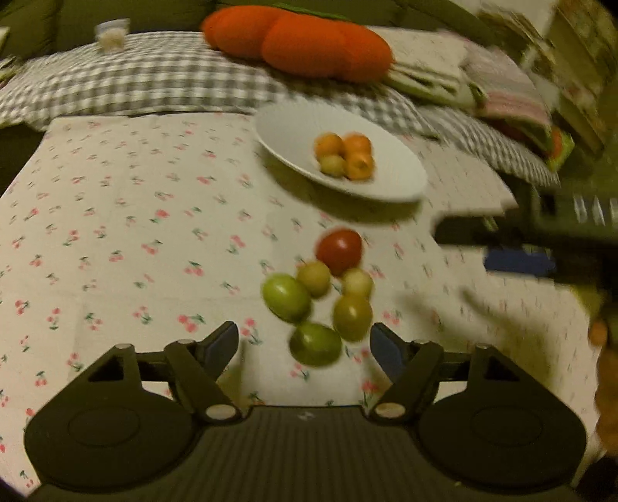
estimated depth of the red tomato located at column 340, row 247 (cm): 22
the white ribbed plate located at column 393, row 178 camera distance (cm): 33
viewer distance to the spot at column 74, row 253 (cm): 19
distance from camera to the spot at column 394, row 401 (cm): 6
the spot at column 520, row 238 depth from viewpoint (cm): 9
the spot at column 270, row 360 distance from lens (cm): 18
